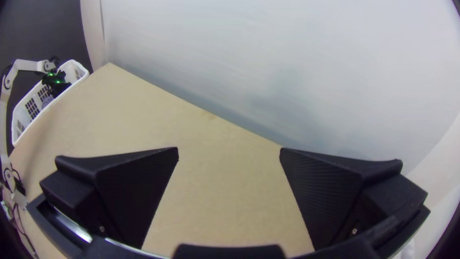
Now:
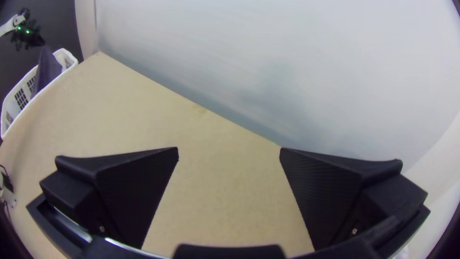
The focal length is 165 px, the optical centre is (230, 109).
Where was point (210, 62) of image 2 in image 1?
[216, 70]
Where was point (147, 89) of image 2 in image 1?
[157, 97]
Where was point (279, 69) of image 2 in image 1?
[281, 74]
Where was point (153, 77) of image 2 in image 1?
[162, 86]
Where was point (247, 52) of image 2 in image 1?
[251, 60]
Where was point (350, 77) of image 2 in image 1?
[351, 78]
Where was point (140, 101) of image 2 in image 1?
[151, 109]
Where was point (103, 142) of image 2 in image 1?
[117, 148]
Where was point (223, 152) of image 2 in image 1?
[230, 155]
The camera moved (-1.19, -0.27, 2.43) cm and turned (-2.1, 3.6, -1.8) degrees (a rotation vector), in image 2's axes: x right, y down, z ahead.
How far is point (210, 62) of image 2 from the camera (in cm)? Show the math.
In image 1: (216, 70)
Lens distortion: small
Without the rotation = (216, 70) rotated by (2.1, -3.6, 1.8) degrees = (207, 63)
Disparity in x = 207 − 210 = -3 px, too small to triangulate
Estimated depth ≈ 51.4 cm
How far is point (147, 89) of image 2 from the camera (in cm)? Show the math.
In image 1: (157, 97)
Lens distortion: too large to triangulate
Estimated depth ≈ 46.1 cm
